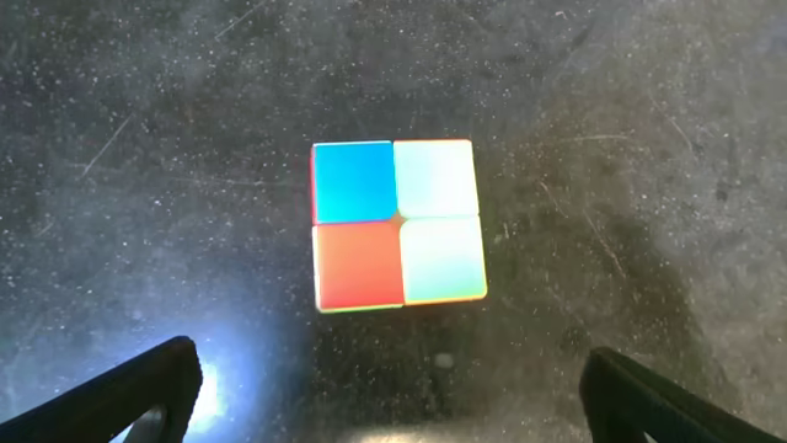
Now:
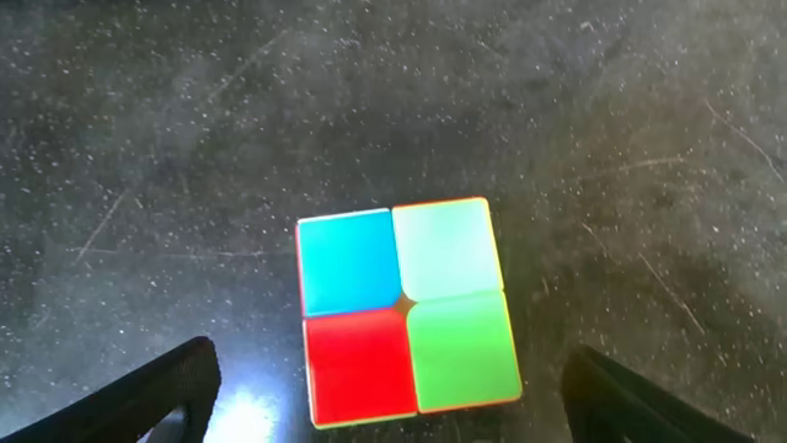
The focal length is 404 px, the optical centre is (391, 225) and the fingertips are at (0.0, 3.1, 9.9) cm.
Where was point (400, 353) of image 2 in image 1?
[392, 257]
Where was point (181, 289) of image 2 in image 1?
[184, 210]
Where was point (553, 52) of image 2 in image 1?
[531, 33]
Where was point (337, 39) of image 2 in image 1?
out of view
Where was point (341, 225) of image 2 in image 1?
[350, 151]
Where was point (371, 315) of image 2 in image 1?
[371, 226]
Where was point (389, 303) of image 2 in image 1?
[386, 217]
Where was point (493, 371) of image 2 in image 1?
[465, 274]
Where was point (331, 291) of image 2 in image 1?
[339, 203]
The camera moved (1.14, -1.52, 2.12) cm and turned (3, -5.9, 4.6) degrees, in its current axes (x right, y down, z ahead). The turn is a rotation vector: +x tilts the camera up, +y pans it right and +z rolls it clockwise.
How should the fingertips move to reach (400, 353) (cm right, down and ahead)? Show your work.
In image 1: (392, 257)
Lens distortion: small
Corrected for the turn = (392, 257) rotated by (-3, 5.9, -4.6) degrees = (437, 277)
Shift in y = 277 - 353 = -76 px
Pixels from centre = 277 - 225 = 52 px
Depth = (focal length * move down - pixels from centre * move ahead) / shift = (404 * (-1.52) - 52 * 2.12) / (-76) = (-614.08 - 110.24) / (-76) = -724.32 / (-76) = 9.5 cm
Right of the camera = (x - centre x) * depth / focal length = (400 - 391) * 9.5 / 404 = 0.2 cm
Down from the camera = (y - centre y) * depth / focal length = (353 - 225) * 9.5 / 404 = 3.0 cm
From the fingertips = (right, down, depth) - fingertips = (0.2, 3.0, 9.5) - (0.0, 3.1, 9.9) = (0.2, -0.1, -0.4) cm
Between the fingers? yes
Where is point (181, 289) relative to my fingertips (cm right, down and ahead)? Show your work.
In image 1: (184, 210)
Lens distortion: small
Corrected for the turn = (184, 210) rotated by (-3, 5.9, -4.6) degrees = (234, 246)
Shift in x = 234 - 181 = 53 px
Pixels from centre = 234 - 391 = -157 px
Depth = (focal length * move right - pixels from centre * move ahead) / shift = (404 * 1.14 - (-157) * 2.12) / 53 = (460.56 - (-332.84)) / 53 = 793.4 / 53 = 15.0 cm
Right of the camera = (x - centre x) * depth / focal length = (181 - 391) * 15.0 / 404 = -7.8 cm
Down from the camera = (y - centre y) * depth / focal length = (289 - 225) * 15.0 / 404 = 2.4 cm
From the fingertips = (right, down, depth) - fingertips = (-7.8, 2.4, 15.0) - (0.0, 3.1, 9.9) = (-7.8, -0.7, 5.1) cm
Between the fingers? no
